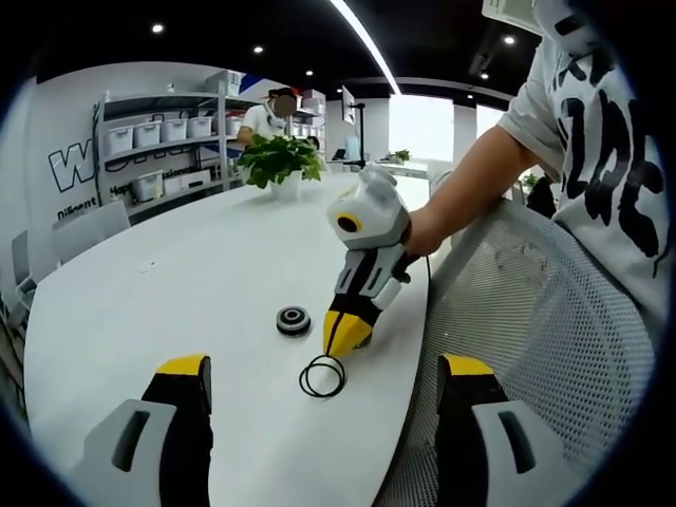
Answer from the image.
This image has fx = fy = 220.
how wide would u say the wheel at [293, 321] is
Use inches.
1.6 inches
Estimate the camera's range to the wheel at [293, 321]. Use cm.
26.2 centimetres
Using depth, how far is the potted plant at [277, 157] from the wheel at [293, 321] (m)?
0.757 metres
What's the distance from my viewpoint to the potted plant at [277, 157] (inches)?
32.3 inches
